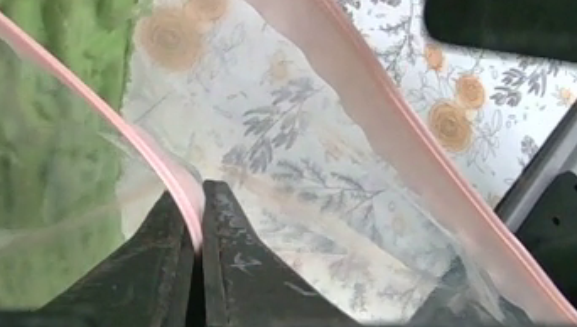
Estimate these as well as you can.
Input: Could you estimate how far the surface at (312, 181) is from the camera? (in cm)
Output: It's 47.4 cm away.
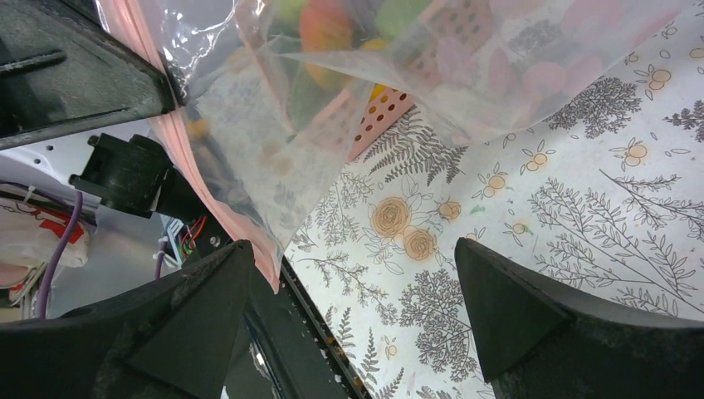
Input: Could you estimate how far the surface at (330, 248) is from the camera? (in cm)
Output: It's 36.5 cm away.
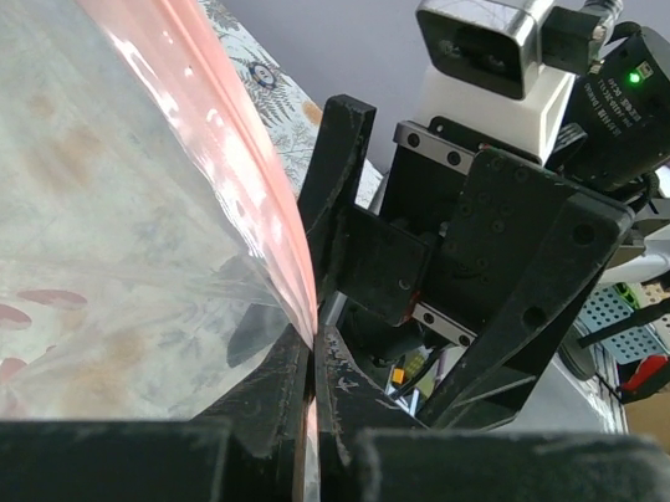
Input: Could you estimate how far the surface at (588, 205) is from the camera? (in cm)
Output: It's 18.4 cm away.
